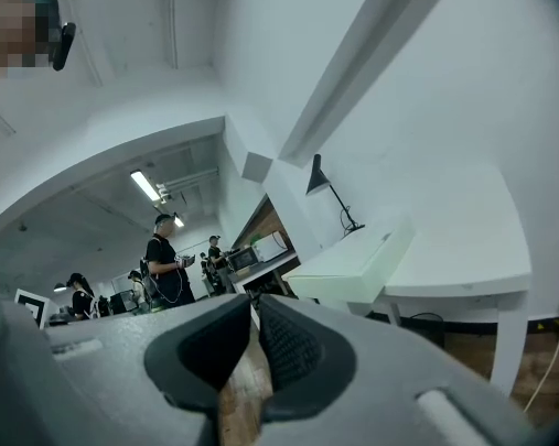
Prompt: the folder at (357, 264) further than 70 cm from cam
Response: no

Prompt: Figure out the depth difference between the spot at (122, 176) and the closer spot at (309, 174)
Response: It's 126.9 cm farther away.

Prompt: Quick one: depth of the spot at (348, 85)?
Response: The camera is 69.4 cm from the spot at (348, 85).

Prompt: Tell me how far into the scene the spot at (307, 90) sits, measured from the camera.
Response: The depth is 74.7 cm.

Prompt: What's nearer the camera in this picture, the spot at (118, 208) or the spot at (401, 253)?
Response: That's the spot at (401, 253).

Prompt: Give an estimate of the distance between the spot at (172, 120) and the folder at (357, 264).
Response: Somewhere around 172.9 cm.

